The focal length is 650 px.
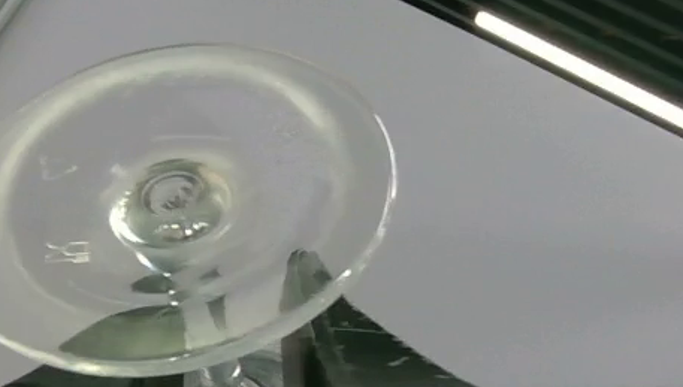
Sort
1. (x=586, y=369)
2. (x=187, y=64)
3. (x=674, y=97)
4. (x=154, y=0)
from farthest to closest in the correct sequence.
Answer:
1. (x=674, y=97)
2. (x=154, y=0)
3. (x=586, y=369)
4. (x=187, y=64)

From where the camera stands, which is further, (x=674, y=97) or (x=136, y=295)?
(x=674, y=97)

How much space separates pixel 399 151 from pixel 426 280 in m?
0.146

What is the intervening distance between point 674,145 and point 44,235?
30.65 inches

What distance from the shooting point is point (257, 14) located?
0.781 m

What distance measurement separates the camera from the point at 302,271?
94 millimetres

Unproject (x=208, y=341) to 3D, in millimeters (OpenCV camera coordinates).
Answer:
(-19, 20, 88)

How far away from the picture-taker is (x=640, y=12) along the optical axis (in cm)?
243.7

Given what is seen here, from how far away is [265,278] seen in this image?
3.70 inches

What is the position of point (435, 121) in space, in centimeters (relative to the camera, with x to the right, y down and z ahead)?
(10.3, -8.2, 75.9)

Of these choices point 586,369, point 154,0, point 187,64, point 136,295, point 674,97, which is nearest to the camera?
point 136,295

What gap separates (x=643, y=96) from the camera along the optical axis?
2.882 m

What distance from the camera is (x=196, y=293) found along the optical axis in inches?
3.69

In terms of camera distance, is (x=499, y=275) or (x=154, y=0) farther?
(x=154, y=0)

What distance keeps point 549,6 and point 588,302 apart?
2.166m

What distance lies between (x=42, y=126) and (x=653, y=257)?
2.429ft

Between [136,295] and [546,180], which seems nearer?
[136,295]

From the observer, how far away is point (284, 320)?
90 millimetres

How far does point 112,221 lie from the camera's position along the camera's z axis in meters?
0.104

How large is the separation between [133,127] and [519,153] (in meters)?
0.681

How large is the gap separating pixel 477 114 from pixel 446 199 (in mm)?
105

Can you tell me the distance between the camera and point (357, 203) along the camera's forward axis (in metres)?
0.099

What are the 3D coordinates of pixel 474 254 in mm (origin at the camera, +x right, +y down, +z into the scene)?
(141, 66, 735)
